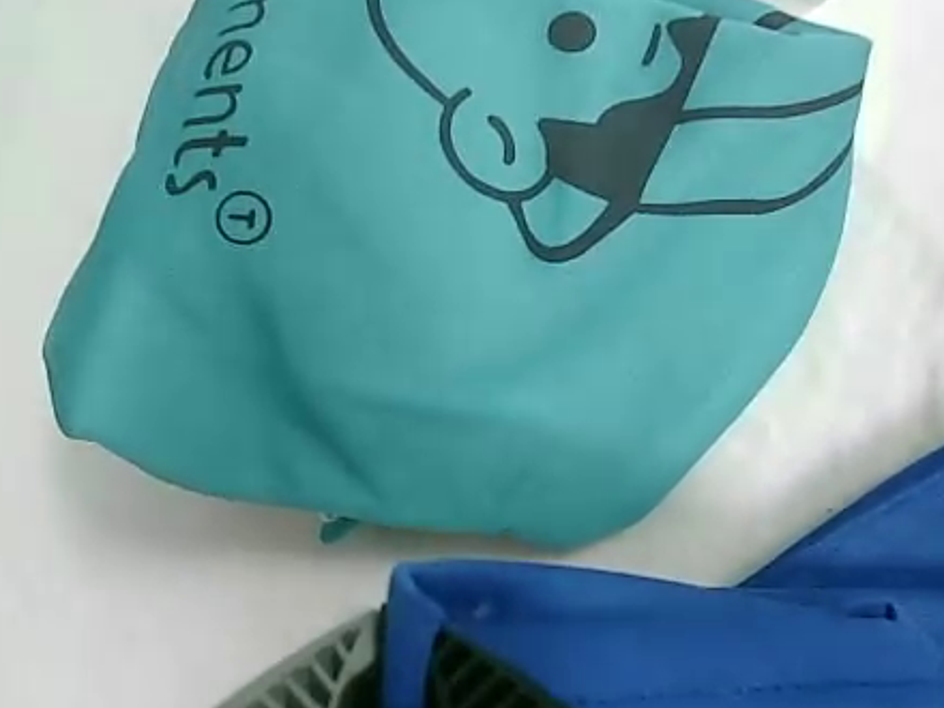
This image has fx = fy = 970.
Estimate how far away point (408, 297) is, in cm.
20.9
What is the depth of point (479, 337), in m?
0.21
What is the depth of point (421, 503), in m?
0.22
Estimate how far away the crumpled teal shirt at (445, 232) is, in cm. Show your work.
Actual size ≈ 16.0 cm
Opposite edges: (143, 117), (782, 361)
Size in pixels = √((782 - 143)² + (361 - 117)²) = 684 px
Distance from the camera = focal length × actual size / size in pixels = 970 × 16.0 / 684 = 22.7 cm
